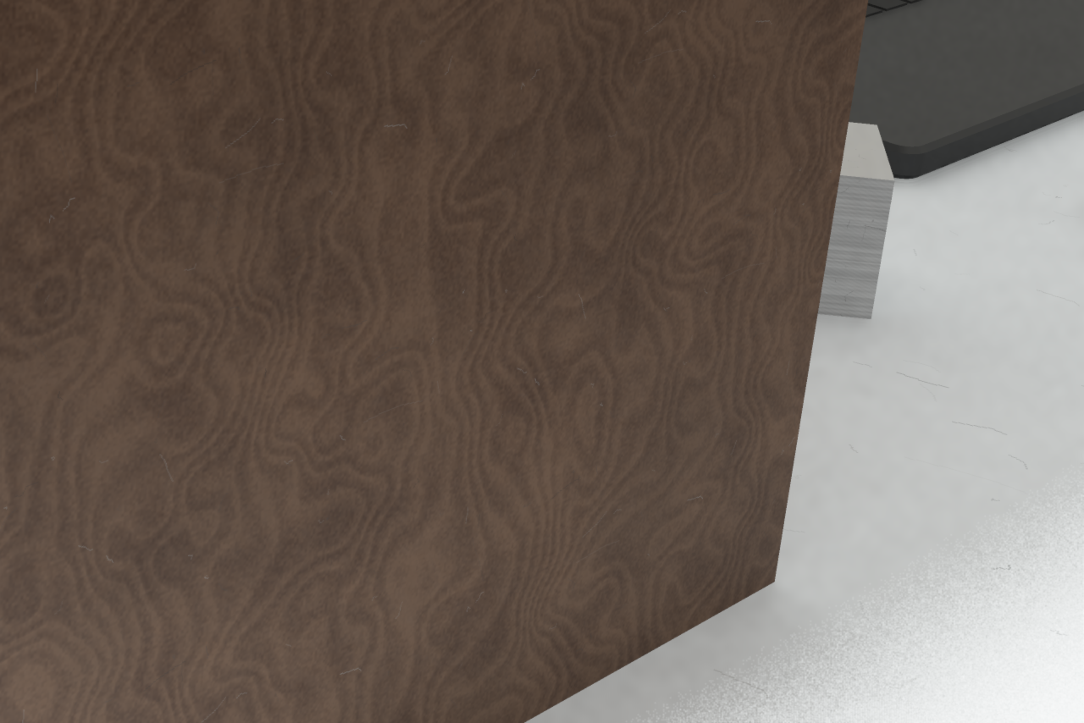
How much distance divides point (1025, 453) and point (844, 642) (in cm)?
12.7

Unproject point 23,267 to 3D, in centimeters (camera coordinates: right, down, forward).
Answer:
(-7.9, -1.4, 38.8)

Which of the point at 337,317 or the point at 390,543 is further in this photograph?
the point at 390,543

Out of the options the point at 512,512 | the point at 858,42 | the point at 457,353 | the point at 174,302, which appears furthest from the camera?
the point at 858,42

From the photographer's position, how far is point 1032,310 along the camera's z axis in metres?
0.792

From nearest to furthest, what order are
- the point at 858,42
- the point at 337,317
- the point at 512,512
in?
the point at 337,317 < the point at 512,512 < the point at 858,42

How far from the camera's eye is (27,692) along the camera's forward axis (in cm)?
42.2

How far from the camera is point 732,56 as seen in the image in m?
0.522

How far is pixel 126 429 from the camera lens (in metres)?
0.419

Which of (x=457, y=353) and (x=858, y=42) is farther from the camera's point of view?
(x=858, y=42)

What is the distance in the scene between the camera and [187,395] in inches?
16.84

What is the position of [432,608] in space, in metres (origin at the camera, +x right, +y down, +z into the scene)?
(-0.022, 0.049, 0.506)

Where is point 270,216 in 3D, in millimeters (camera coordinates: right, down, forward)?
(-46, -24, 428)

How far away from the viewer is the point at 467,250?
0.474 m

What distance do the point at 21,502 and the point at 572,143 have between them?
0.138 m

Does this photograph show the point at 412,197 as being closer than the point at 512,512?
Yes

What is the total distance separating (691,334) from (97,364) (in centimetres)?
17.3

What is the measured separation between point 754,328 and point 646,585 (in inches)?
2.45

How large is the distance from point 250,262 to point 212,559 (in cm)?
5.6

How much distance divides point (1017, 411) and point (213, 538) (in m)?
0.337

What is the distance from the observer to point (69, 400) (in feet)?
1.332

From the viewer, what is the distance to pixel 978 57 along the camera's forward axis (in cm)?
99.1

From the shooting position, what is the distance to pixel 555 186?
489 millimetres
